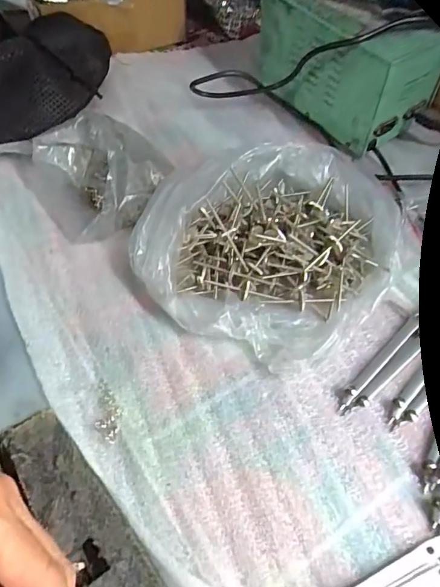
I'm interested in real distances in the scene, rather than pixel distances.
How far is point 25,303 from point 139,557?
191 mm

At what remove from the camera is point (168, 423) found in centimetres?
29.8

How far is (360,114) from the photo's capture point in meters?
0.411

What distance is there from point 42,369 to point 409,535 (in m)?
0.245

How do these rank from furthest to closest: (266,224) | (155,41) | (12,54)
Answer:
(155,41) → (12,54) → (266,224)

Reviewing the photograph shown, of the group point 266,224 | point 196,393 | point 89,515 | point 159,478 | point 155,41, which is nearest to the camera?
point 89,515

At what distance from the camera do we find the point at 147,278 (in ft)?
1.102

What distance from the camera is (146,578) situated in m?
0.239

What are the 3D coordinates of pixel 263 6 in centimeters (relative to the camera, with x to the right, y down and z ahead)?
(4.2, -27.7, 45.3)

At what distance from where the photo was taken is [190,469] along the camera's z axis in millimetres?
282

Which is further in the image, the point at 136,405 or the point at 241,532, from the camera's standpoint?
the point at 136,405

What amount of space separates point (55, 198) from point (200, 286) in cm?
16.3

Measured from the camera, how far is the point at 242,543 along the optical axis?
0.262 meters

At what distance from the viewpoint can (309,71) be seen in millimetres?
432

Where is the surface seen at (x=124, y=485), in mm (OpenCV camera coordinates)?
(-57, 114, 279)

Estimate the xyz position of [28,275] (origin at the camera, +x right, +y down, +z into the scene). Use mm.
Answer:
(-147, -14, 360)

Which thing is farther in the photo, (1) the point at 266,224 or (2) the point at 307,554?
(1) the point at 266,224

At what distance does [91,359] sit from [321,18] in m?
0.338

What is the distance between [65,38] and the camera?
1.442 ft

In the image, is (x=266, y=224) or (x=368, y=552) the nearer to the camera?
(x=368, y=552)

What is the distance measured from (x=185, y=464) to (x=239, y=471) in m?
0.032

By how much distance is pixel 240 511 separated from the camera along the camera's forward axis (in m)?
0.270
